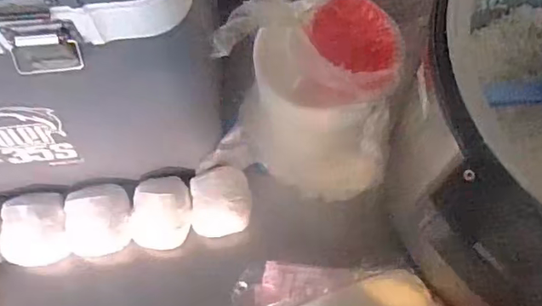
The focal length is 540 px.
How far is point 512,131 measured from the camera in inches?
21.03

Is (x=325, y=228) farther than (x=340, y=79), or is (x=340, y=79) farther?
(x=325, y=228)

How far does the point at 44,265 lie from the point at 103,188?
121 mm

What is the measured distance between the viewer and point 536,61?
1.807ft

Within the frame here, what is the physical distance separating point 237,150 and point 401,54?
0.216 metres

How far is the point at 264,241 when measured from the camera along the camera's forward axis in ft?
2.250

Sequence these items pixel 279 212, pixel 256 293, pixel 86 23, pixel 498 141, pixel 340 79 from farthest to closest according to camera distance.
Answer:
pixel 279 212 → pixel 256 293 → pixel 498 141 → pixel 340 79 → pixel 86 23

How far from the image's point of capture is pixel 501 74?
54.8 cm

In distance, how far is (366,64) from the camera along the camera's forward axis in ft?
1.637

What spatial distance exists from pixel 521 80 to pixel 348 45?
19.6 centimetres

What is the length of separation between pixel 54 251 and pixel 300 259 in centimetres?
29.4

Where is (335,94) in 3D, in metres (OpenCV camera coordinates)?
(0.058, -0.052, 0.471)

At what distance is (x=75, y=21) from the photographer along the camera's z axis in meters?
0.380

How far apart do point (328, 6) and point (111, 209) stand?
340mm

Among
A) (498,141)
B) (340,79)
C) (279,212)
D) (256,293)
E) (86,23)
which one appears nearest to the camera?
(86,23)

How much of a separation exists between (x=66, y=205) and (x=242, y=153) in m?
0.213

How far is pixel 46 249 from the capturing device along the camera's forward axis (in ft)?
2.138

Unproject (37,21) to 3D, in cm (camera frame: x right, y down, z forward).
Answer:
(-15.6, -8.8, 38.0)

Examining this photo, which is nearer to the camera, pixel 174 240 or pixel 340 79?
pixel 340 79

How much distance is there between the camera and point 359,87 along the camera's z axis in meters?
0.467

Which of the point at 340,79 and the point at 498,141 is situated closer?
the point at 340,79

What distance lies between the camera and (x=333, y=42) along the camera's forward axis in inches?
19.56

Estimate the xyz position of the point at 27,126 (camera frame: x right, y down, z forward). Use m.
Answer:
(-0.224, -0.024, 0.524)
